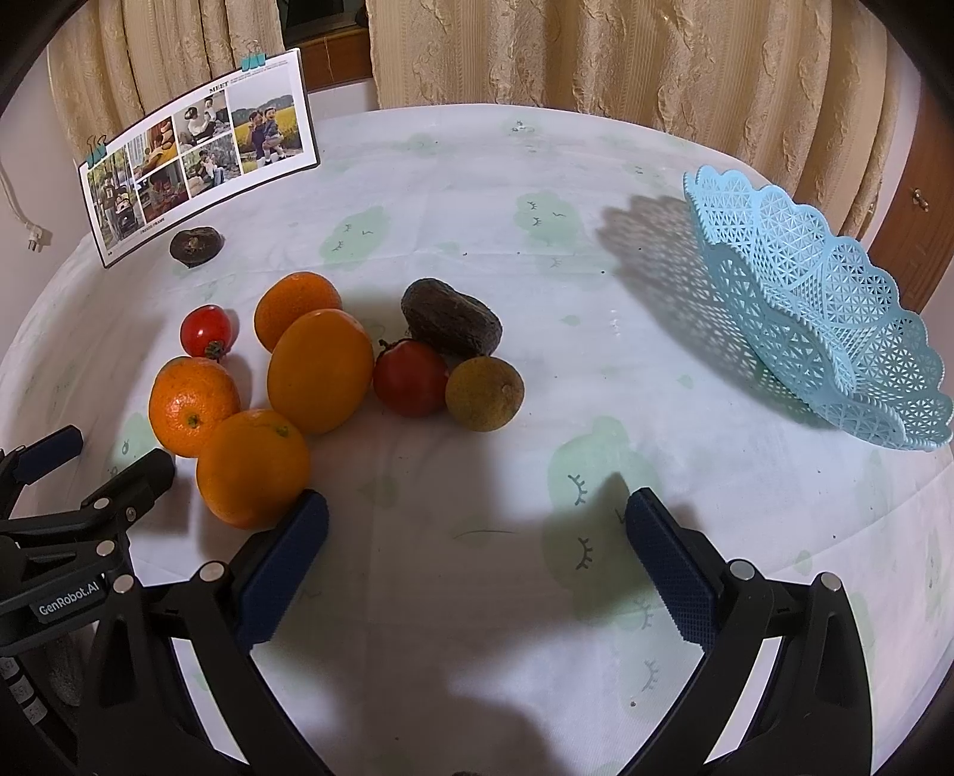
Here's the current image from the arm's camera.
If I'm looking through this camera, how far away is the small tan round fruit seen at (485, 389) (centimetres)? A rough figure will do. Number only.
12
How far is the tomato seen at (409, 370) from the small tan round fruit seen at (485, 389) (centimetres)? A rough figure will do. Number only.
3
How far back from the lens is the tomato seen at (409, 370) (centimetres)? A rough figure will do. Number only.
12
